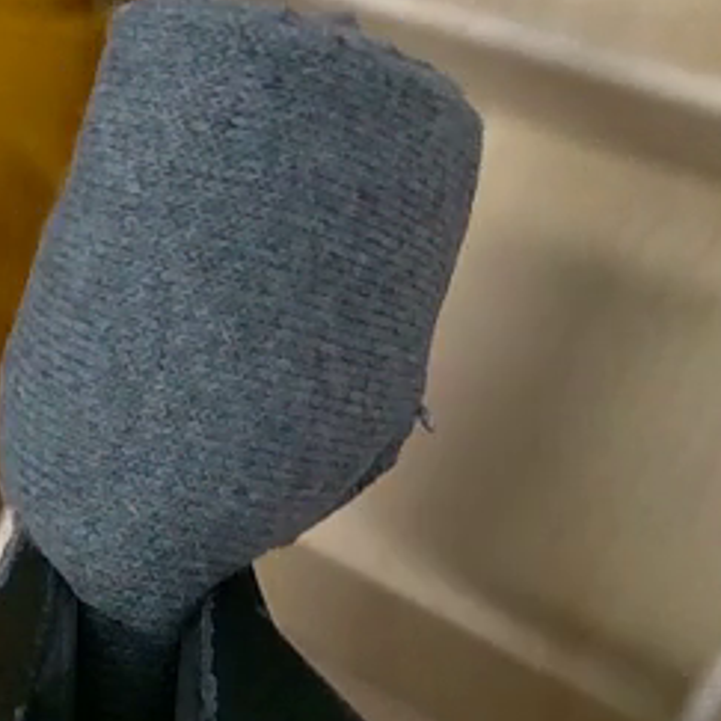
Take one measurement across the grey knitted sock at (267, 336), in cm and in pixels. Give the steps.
Actual size ≈ 4.1 cm
Edge pixels: (38, 262), (422, 387)
Size in the image = √((422 − 38)² + (387 − 262)²) = 404 px
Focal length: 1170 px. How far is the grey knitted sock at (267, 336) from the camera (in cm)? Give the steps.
Depth = focal length × actual size ÷ size in the image = 1170 × 4.1 ÷ 404 = 11.9 cm
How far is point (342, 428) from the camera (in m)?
0.11
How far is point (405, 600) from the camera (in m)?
0.21
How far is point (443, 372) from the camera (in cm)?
21.2
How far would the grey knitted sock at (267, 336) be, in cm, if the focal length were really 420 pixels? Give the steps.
Depth = focal length × actual size ÷ size in the image = 420 × 4.1 ÷ 404 = 4.3 cm
